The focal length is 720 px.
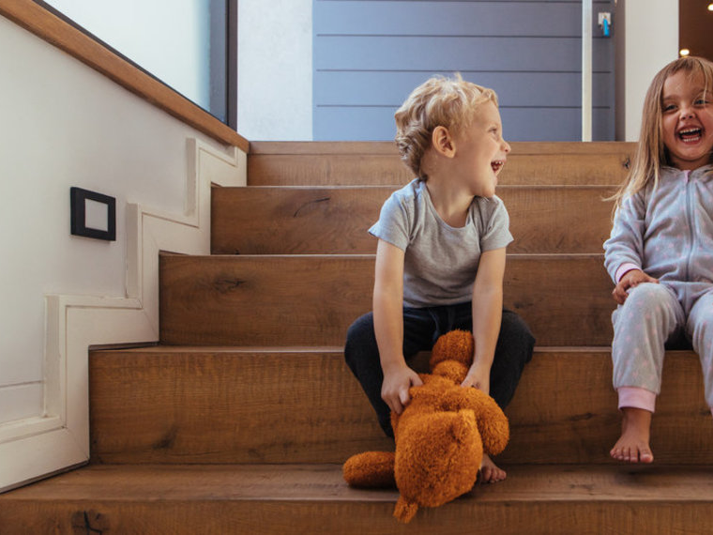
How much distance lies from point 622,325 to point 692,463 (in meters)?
0.24

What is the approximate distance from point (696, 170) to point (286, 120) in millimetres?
2729

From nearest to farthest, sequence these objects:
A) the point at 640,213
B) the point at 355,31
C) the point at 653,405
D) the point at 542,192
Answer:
the point at 653,405, the point at 640,213, the point at 542,192, the point at 355,31

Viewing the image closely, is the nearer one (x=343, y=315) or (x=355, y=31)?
(x=343, y=315)

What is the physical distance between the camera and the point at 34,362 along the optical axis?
43.8 inches

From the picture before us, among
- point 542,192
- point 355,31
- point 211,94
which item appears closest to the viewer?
point 542,192

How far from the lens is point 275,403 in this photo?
3.82ft

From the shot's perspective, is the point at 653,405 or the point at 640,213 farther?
the point at 640,213

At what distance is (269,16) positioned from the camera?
3806 mm

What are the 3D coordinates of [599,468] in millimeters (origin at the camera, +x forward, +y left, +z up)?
(1053, -366, -303)

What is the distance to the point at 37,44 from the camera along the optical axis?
3.73 ft

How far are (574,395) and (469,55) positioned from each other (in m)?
2.44

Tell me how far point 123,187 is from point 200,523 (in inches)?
25.7

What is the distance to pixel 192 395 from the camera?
3.87 ft

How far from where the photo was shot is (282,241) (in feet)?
5.51

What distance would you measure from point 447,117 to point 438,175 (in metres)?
0.10

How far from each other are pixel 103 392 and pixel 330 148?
1.05 m

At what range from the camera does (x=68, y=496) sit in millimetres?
992

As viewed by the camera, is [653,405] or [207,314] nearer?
[653,405]

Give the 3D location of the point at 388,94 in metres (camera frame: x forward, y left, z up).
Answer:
(3.29, -0.15, 0.79)

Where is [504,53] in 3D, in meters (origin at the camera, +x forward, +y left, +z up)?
(3.22, -0.67, 0.97)

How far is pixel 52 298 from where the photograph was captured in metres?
1.13

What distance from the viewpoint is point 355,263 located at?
1.39 meters
